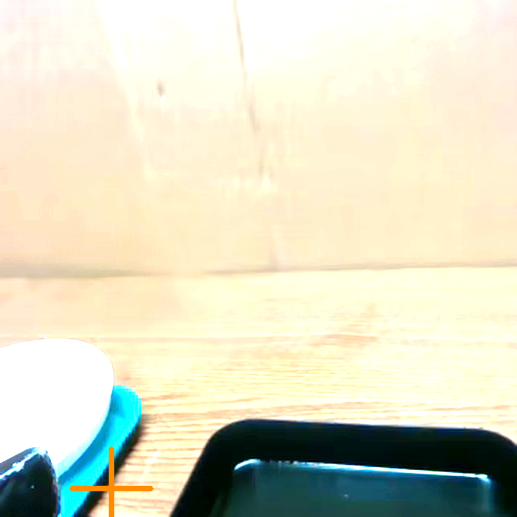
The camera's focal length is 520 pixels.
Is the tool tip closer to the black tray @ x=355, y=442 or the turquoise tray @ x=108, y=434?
black tray

